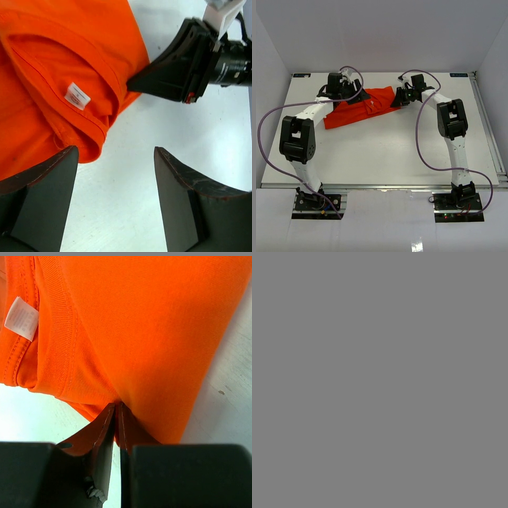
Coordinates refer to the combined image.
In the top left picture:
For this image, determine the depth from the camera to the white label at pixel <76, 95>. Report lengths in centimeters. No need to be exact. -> About 22 centimeters
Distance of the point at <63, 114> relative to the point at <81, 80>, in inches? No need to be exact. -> About 2 inches
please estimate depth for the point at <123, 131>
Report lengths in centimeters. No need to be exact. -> About 32 centimeters
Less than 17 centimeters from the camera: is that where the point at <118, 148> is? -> No
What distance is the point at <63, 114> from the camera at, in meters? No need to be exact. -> About 0.21 meters
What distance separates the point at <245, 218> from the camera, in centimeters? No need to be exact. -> About 4 centimeters
